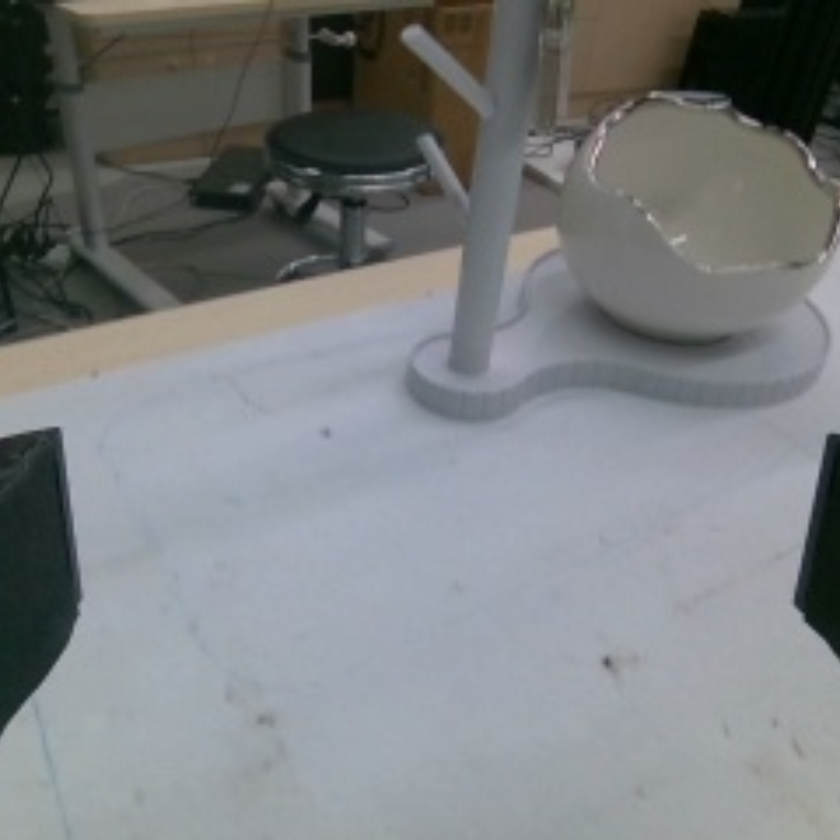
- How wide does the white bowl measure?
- About 12.8 cm.
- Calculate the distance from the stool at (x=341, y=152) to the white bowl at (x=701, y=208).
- About 91.6 cm.
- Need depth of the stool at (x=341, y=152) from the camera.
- About 125.2 cm.
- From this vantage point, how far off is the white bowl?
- About 42.4 cm.
